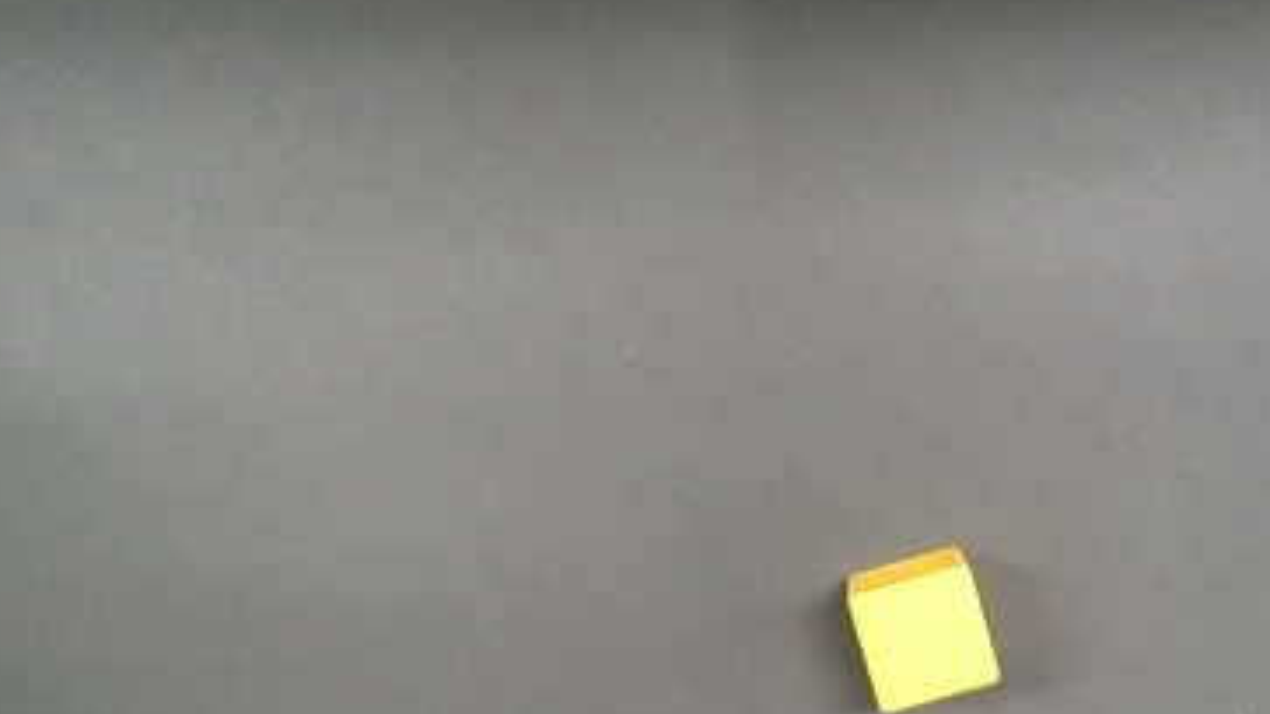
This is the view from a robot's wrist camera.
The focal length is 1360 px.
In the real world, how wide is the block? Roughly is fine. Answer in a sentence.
The true width of the block is 0.05 meters.

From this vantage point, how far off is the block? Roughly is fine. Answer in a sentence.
In this image, the depth of the block is roughly 0.54 meters.

